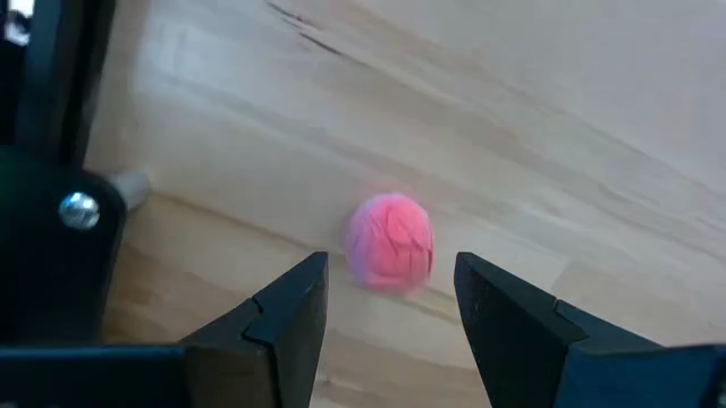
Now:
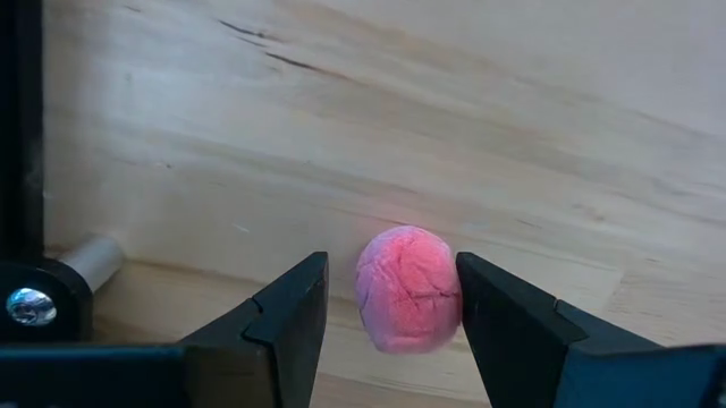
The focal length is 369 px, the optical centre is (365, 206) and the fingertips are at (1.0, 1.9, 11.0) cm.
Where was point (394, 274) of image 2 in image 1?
[381, 226]
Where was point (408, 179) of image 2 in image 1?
[401, 155]
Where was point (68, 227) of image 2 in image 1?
[106, 157]
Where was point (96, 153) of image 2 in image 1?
[143, 97]
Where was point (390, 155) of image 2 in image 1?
[389, 133]
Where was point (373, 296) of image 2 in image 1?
[362, 242]
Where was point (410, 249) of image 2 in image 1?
[396, 211]
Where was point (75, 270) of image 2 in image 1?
[117, 189]
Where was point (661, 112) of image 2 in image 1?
[610, 129]
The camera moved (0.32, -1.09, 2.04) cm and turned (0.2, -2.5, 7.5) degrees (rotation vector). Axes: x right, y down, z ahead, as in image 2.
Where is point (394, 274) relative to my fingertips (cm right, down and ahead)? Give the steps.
Match in image 1: (381, 226)
Lens distortion: small
With the camera's turn undone = (381, 226) rotated by (-0.2, 2.5, -7.5) degrees = (400, 224)
Shift in y = 224 - 274 = -50 px
Pixels from centre = 224 - 206 = 18 px
Depth = (focal length × move down - pixels from centre × move ahead) / shift = (369 × (-1.09) - 18 × 2.04) / (-50) = (-402.21 - 36.72) / (-50) = -438.93 / (-50) = 8.8 cm
Right of the camera = (x - centre x) × depth / focal length = (394 - 365) × 8.8 / 369 = 0.7 cm
Down from the camera = (y - centre y) × depth / focal length = (274 - 206) × 8.8 / 369 = 1.6 cm
From the fingertips = (right, down, depth) - fingertips = (0.7, 1.6, 8.8) - (1.0, 1.9, 11.0) = (-0.3, -0.3, -2.2) cm
Between the fingers? maybe
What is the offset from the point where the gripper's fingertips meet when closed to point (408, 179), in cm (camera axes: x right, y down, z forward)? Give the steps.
Match in image 1: (401, 155)
Lens distortion: small
With the camera's turn undone = (401, 155) rotated by (-0.2, 2.5, -7.5) degrees = (410, 151)
Shift in y = 151 - 179 = -28 px
Pixels from centre = 151 - 206 = -55 px
Depth = (focal length × move down - pixels from centre × move ahead) / shift = (369 × (-1.09) - (-55) × 2.04) / (-28) = (-402.21 - (-112.2)) / (-28) = -290.01 / (-28) = 10.4 cm
Right of the camera = (x - centre x) × depth / focal length = (408 - 365) × 10.4 / 369 = 1.2 cm
Down from the camera = (y - centre y) × depth / focal length = (179 - 206) × 10.4 / 369 = -0.8 cm
From the fingertips = (right, down, depth) - fingertips = (1.2, -0.8, 10.4) - (1.0, 1.9, 11.0) = (0.2, -2.7, -0.6) cm
Between the fingers? no
